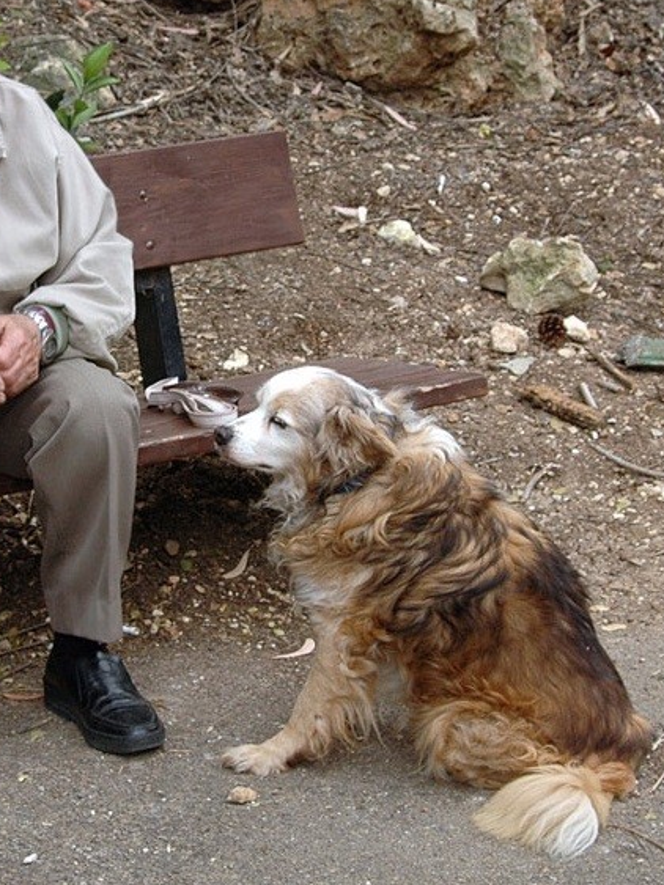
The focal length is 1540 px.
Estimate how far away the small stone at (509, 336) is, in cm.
582.0
